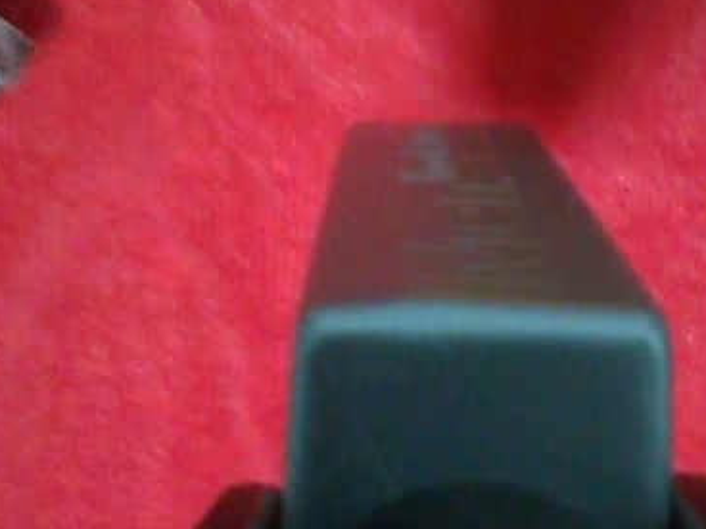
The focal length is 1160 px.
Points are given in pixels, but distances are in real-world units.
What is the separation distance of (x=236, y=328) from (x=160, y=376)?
0.96 inches

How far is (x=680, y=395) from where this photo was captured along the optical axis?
0.30 meters

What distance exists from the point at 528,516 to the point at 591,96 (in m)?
0.19

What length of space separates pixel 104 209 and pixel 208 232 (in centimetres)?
2.6

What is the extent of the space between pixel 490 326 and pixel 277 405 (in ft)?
0.68

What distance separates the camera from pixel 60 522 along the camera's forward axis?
0.32 meters

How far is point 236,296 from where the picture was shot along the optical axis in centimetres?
29.8

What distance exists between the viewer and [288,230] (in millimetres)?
293

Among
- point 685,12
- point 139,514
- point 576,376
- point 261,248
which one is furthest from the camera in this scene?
point 139,514

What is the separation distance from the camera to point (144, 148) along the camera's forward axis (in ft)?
0.94

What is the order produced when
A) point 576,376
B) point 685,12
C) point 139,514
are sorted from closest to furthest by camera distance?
point 576,376
point 685,12
point 139,514

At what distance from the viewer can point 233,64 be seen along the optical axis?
0.923ft

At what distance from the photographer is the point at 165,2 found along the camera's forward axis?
0.28 metres

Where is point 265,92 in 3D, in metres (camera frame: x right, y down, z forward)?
(-0.021, -0.041, 0.283)

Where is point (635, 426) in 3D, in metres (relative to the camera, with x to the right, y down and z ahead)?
(0.026, 0.015, 0.106)

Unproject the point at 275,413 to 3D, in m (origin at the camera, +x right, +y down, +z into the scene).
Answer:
(-0.020, 0.039, 0.308)

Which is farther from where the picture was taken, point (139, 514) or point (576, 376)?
point (139, 514)

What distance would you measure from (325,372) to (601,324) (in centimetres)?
2.6

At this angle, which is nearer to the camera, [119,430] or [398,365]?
[398,365]

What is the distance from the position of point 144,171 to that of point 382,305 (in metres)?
0.19

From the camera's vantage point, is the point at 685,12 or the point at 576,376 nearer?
the point at 576,376

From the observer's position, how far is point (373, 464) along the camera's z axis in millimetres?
107

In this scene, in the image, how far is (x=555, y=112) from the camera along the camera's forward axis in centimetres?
28.1
